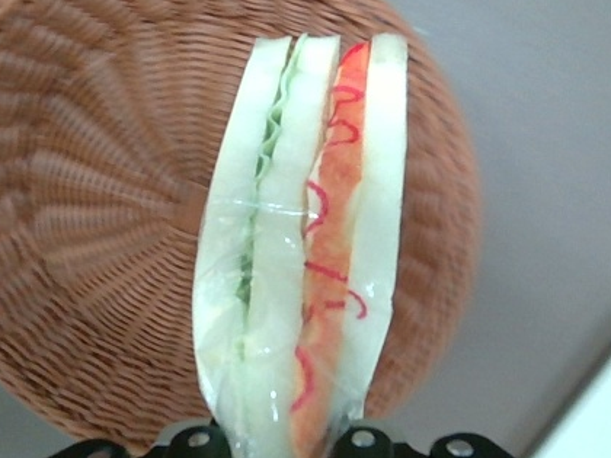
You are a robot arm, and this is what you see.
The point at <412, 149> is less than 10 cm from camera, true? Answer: No
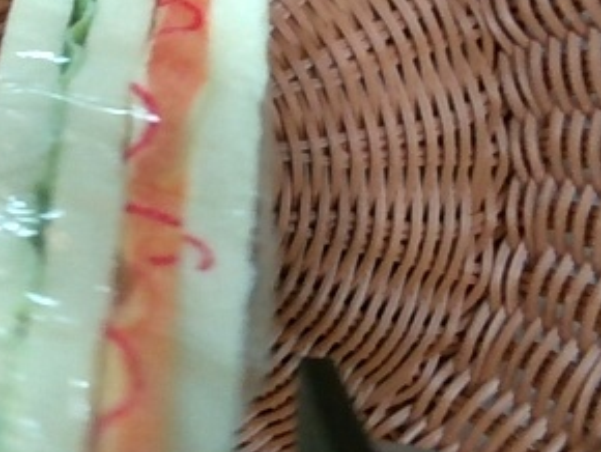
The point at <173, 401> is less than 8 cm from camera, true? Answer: No
